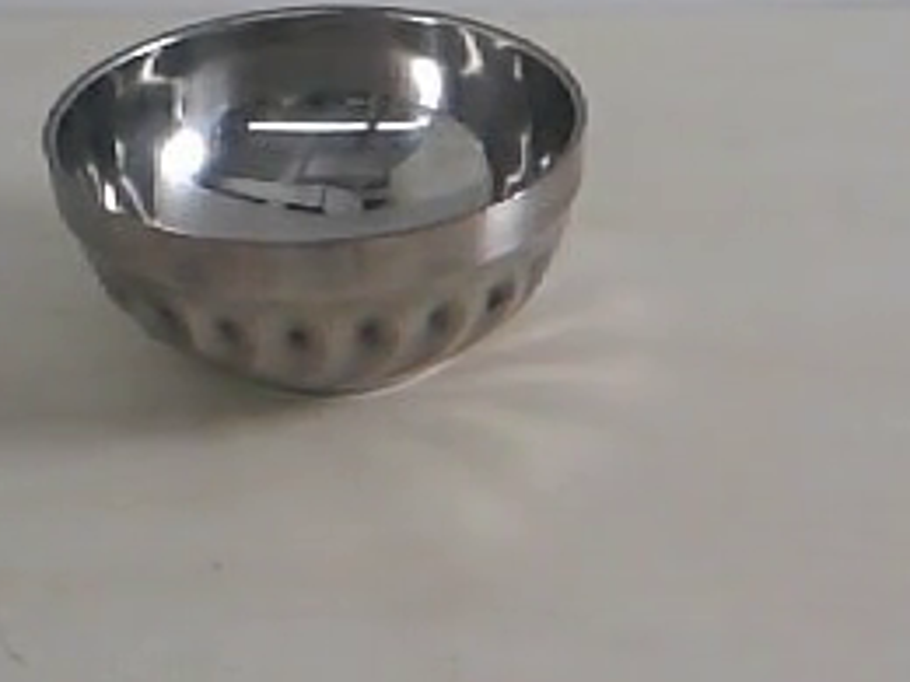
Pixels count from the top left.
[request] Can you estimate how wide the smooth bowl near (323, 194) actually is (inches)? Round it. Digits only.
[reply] 5
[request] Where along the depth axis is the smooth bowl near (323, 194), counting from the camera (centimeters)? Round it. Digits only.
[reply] 46
